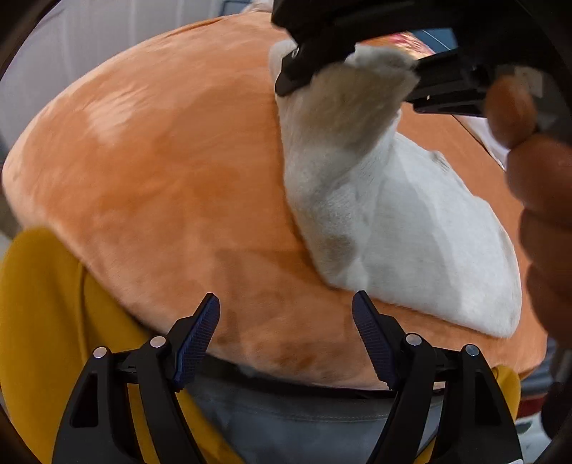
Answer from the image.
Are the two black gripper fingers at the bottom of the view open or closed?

The gripper is open, with a clear gap between its fingers.

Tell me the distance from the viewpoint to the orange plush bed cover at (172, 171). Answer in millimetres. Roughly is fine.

It's 162mm away.

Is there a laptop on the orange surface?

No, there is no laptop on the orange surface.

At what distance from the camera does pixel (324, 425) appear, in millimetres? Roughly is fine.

Roughly 150mm.

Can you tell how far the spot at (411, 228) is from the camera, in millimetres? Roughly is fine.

Close to 217mm.

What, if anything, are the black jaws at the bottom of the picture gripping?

Nothing between the jaws

